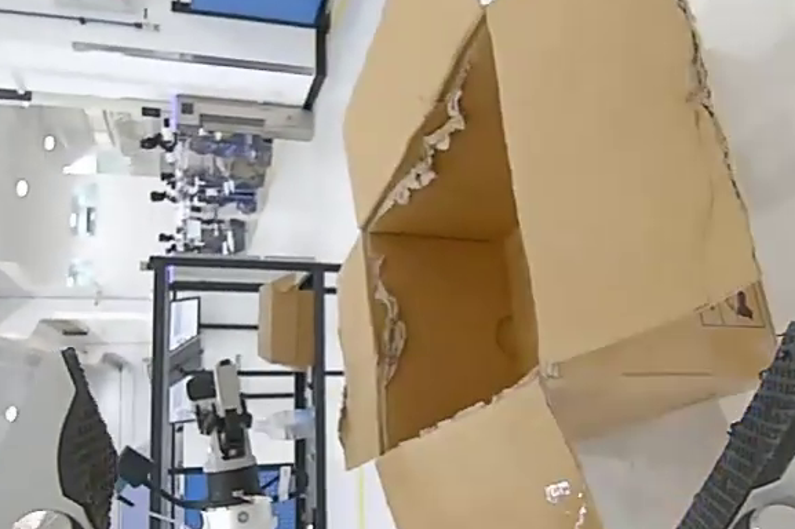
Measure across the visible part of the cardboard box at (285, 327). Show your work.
Real span ≈ 22.5 cm
Edges: (284, 365), (288, 274)
Span in pixels = sqrt((288 - 284)^2 + (365 - 274)^2) = 91 px
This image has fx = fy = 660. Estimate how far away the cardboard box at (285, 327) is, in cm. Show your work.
Distance = focal length * real span / span in pixels = 660 * 22.5 / 91 = 163.2 cm
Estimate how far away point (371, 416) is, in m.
0.627
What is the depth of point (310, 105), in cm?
534.5
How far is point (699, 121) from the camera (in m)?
0.267
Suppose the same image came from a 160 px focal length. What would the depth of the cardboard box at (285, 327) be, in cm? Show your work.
Distance = focal length * real span / span in pixels = 160 * 22.5 / 91 = 39.6 cm
